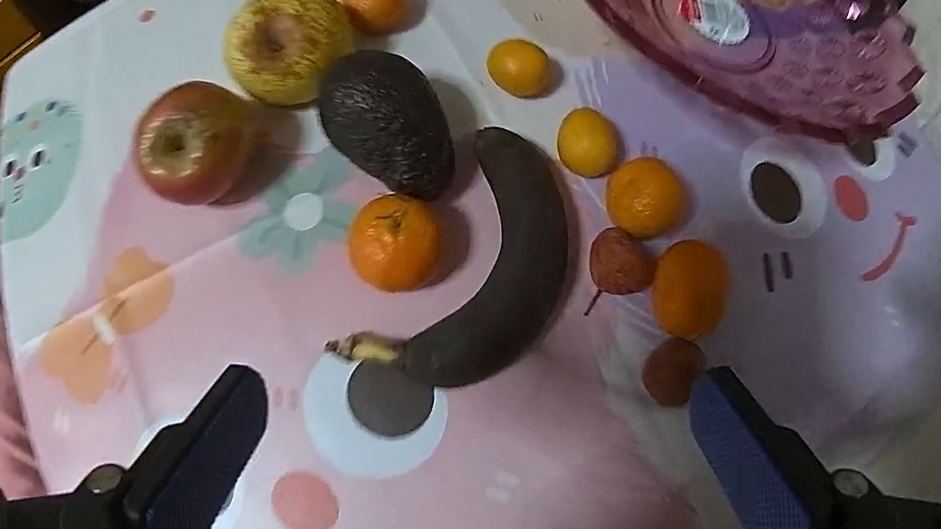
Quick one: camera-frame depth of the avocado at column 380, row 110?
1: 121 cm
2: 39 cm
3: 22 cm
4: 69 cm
3: 22 cm

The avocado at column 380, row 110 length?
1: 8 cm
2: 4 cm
1: 8 cm

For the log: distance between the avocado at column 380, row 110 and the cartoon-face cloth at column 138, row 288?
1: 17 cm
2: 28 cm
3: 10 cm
1: 17 cm

